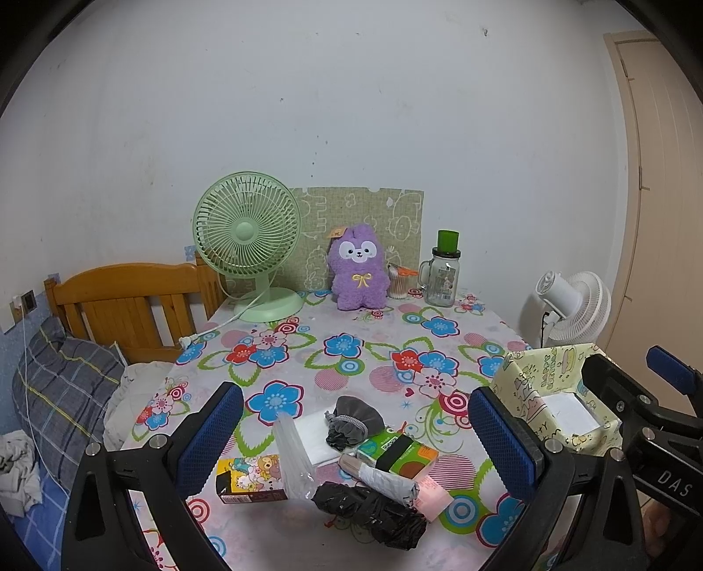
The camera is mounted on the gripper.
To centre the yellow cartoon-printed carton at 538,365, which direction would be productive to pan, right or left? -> right
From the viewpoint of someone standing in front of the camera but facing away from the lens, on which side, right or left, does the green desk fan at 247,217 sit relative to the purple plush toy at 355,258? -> left
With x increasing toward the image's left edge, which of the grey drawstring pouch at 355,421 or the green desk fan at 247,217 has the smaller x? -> the grey drawstring pouch
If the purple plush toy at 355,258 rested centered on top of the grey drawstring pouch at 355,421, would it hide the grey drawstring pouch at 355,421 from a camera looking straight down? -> yes
